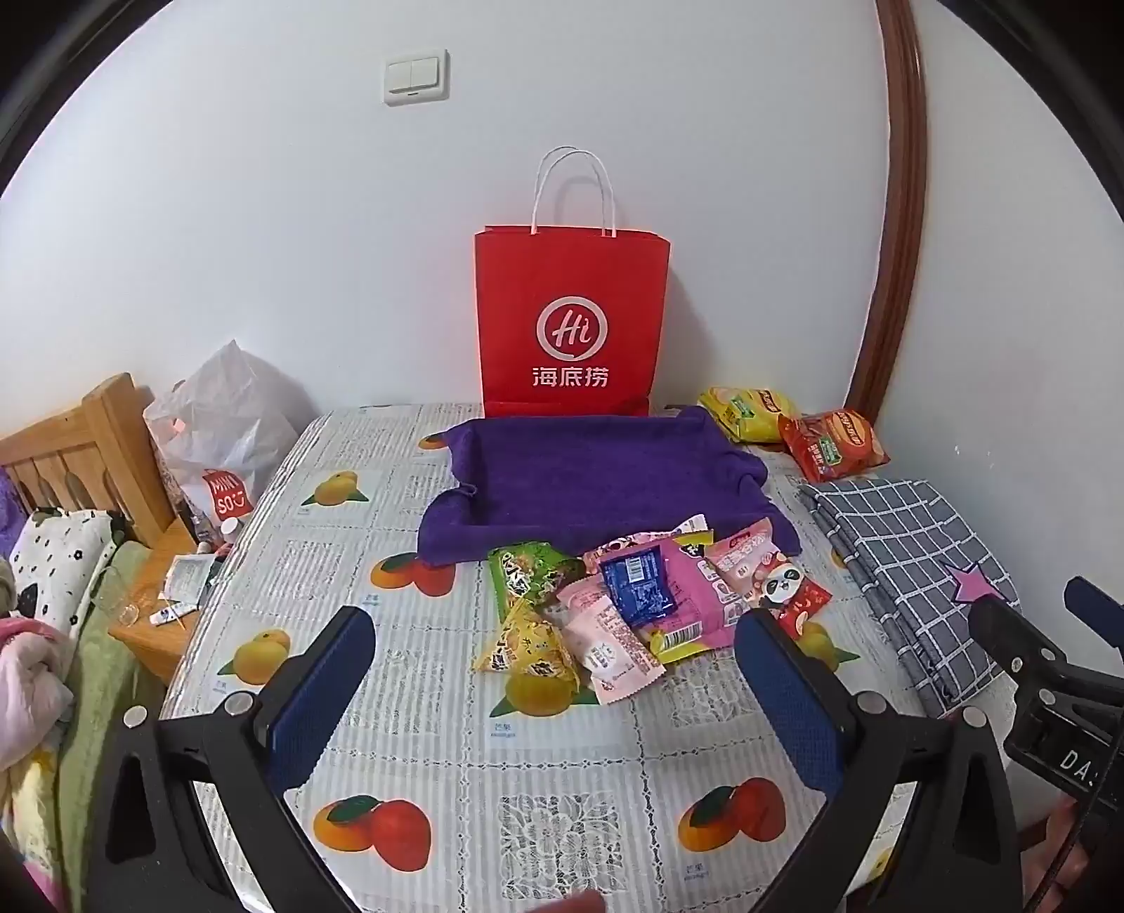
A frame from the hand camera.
Between the yellow rice-cracker packet at column 747, row 416 and the blue packet at column 634, row 578, the greater distance from the camera belongs to the yellow rice-cracker packet.
Between the red paper bag and the green packet at column 528, row 572, the greater distance from the camera belongs to the red paper bag.
Edge to edge, the blue packet at column 634, row 578 spans 1.8 in.
